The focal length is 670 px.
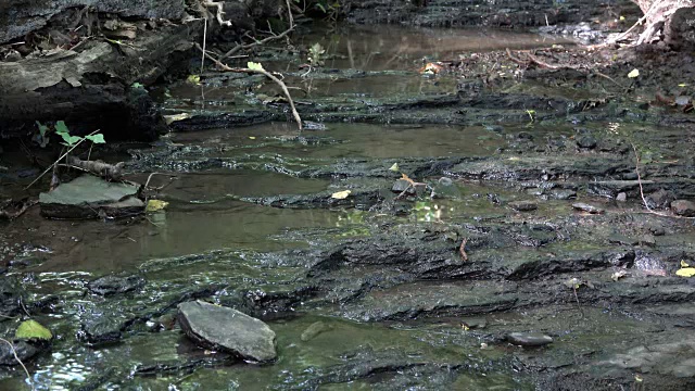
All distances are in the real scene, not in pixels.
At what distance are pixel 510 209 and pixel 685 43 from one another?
5.76 m

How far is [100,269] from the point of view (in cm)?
362

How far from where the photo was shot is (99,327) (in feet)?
10.2

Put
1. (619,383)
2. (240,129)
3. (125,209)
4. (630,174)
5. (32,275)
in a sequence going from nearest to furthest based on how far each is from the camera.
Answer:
(619,383) → (32,275) → (125,209) → (630,174) → (240,129)

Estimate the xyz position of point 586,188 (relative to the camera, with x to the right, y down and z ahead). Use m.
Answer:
(1.77, -0.05, 4.98)

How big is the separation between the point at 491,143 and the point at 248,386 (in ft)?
12.3

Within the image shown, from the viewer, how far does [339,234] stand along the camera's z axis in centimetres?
413

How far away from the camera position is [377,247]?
12.7 feet

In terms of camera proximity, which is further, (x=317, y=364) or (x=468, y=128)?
(x=468, y=128)

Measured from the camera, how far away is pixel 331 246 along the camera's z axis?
392 cm

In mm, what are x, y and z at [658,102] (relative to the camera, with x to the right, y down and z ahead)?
(3300, -985, 7148)

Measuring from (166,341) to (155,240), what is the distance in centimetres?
106

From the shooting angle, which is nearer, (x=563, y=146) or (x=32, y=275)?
(x=32, y=275)

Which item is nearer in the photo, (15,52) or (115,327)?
(115,327)

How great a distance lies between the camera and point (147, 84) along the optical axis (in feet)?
23.1

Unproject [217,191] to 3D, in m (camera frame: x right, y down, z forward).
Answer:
(-0.92, -0.03, 4.77)

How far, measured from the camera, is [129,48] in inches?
260

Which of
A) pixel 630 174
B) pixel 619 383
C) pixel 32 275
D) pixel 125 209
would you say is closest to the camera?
pixel 619 383

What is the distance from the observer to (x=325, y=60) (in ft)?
31.0

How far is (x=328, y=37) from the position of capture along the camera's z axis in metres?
11.8

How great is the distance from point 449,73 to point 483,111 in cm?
186

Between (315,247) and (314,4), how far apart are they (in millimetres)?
10618

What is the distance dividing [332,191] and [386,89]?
3.10m
